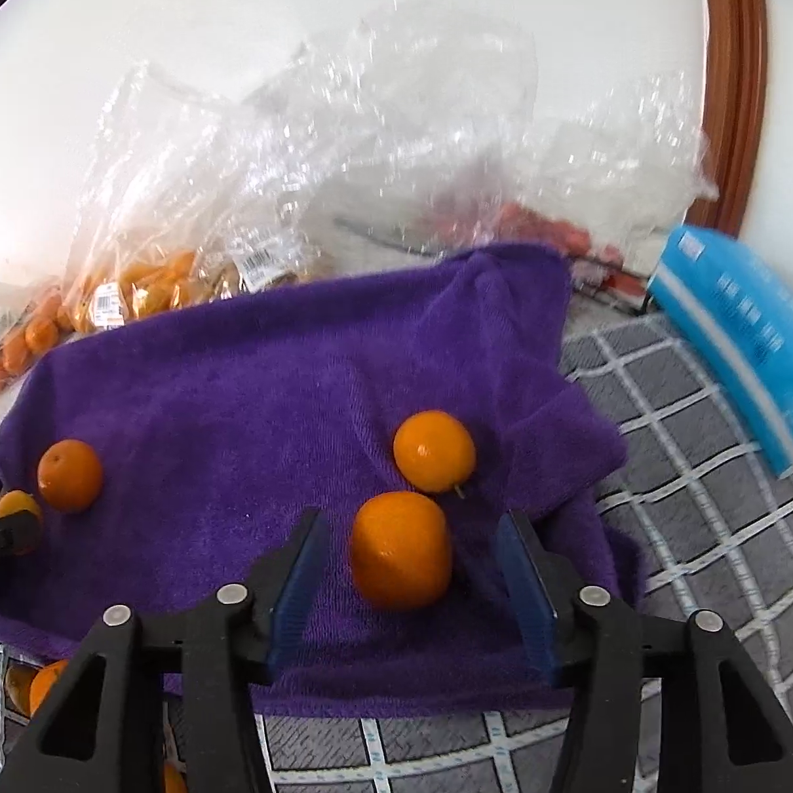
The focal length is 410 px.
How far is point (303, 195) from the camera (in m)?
0.220
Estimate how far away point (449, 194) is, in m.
0.223
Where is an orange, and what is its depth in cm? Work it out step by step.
Position in the image: (400, 537)
Endpoints: (349, 553), (451, 548)
Span in pixels = sqrt((451 - 349)**2 + (553 - 548)**2) = 102 px
Real span ~ 3.2 cm
Distance = focal length * real span / span in pixels = 410 * 3.2 / 102 = 12.9 cm
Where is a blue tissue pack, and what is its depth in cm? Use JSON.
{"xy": [731, 318], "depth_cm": 16.6}
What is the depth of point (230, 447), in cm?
18.6
